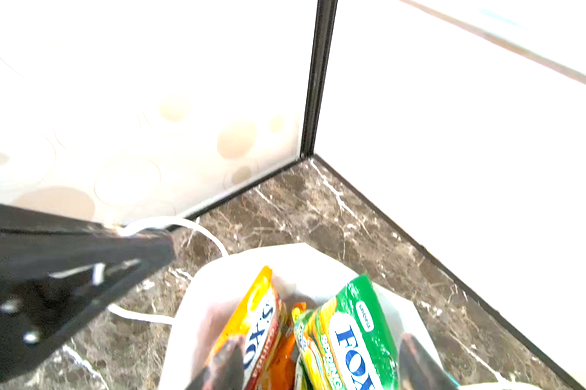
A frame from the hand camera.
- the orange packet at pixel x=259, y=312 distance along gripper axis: 4.4 inches
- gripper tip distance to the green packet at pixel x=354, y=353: 5.9 inches
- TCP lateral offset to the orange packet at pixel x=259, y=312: left by 2.2 inches
